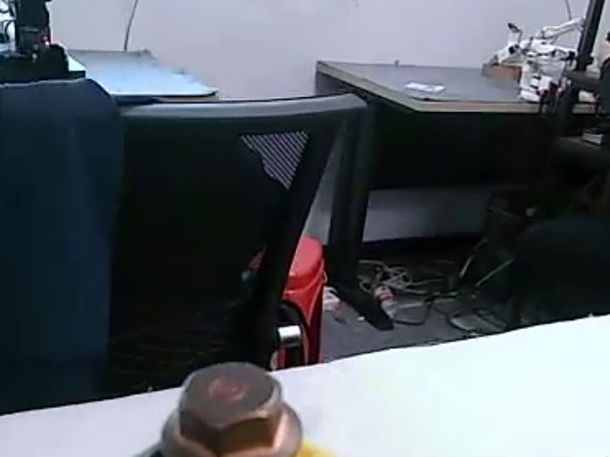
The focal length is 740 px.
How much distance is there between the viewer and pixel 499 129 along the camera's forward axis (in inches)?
108.66

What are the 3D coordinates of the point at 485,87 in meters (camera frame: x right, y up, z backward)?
(0.609, 0.470, -2.592)

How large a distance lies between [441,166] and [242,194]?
197.7 centimetres

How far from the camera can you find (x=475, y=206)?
2938 millimetres

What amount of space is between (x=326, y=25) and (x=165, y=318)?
6.892 feet

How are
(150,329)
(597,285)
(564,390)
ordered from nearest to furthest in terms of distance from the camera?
(564,390)
(150,329)
(597,285)

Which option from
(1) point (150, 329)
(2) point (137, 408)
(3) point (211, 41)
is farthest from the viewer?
(3) point (211, 41)

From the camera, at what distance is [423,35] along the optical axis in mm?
2945

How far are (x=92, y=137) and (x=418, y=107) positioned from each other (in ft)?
5.56

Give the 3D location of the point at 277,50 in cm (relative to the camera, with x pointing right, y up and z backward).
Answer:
(-10.3, 64.3, -275.6)

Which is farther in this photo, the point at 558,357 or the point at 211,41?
the point at 211,41

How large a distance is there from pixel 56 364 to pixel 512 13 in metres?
2.74

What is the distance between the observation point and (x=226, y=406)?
0.350 ft

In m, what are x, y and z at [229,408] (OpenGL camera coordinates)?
(-0.011, -0.026, -0.107)

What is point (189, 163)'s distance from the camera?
0.77m

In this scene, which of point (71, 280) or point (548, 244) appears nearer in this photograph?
point (71, 280)

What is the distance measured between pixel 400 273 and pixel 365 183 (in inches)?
16.57

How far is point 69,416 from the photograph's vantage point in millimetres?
554

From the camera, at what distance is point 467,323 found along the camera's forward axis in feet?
8.04

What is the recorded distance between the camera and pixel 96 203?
0.69m

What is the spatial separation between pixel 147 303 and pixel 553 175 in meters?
1.90

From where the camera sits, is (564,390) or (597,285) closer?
(564,390)

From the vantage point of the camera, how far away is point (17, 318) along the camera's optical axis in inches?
26.98
